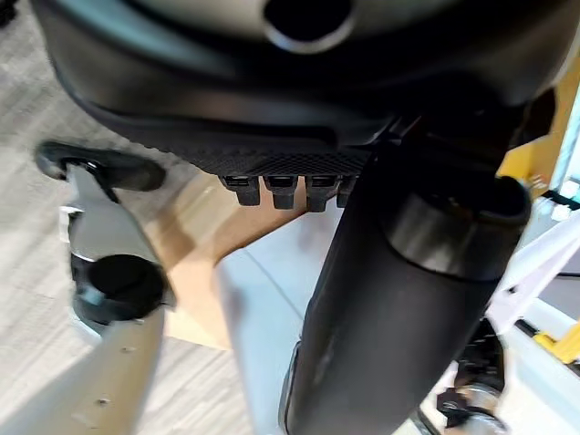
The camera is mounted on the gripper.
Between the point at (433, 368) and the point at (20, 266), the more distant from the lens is the point at (20, 266).
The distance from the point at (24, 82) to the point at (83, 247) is 31 cm.
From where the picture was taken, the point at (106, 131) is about 52 cm away.
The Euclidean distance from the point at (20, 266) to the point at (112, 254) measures 41 cm.
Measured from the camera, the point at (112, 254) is 32 cm away.
